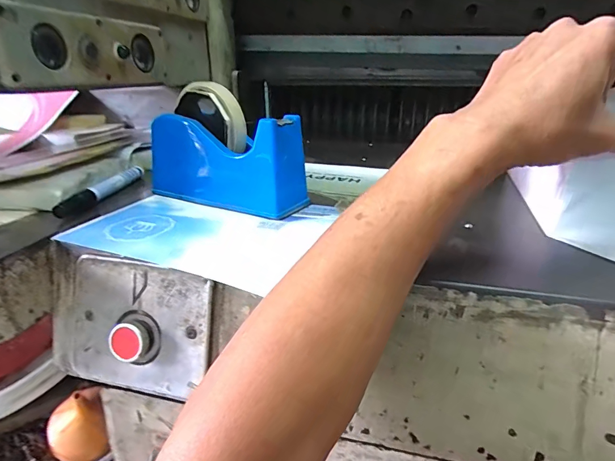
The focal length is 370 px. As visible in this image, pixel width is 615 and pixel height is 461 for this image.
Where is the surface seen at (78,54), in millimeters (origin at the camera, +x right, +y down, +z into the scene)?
(-232, -178, 379)

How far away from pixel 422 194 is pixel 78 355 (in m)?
0.284

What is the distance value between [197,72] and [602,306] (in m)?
0.615

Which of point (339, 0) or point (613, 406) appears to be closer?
point (613, 406)

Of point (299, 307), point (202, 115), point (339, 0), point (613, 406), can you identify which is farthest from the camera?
point (339, 0)

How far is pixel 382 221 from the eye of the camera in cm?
20.1

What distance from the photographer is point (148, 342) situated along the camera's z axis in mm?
278

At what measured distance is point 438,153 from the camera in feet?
0.715

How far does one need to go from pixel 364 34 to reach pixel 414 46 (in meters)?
0.092

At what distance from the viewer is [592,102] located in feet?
0.715

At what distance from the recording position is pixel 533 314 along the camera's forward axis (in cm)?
22.7

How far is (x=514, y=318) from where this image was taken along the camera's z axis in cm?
22.9

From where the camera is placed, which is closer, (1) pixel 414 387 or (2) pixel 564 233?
(1) pixel 414 387

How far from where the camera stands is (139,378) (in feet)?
0.937

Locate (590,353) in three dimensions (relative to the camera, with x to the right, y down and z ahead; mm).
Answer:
(167, 73, 221)

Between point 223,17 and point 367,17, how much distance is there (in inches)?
9.66

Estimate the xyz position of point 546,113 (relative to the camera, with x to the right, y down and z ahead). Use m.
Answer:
(0.138, -0.068, 0.216)

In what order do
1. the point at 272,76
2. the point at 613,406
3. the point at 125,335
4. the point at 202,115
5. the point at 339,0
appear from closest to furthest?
the point at 613,406, the point at 125,335, the point at 202,115, the point at 339,0, the point at 272,76

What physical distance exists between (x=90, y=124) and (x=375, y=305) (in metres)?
0.758

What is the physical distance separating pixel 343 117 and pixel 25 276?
0.771m

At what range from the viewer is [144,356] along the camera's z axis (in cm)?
28.1

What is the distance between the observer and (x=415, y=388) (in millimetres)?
244

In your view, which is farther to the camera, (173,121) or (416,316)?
(173,121)
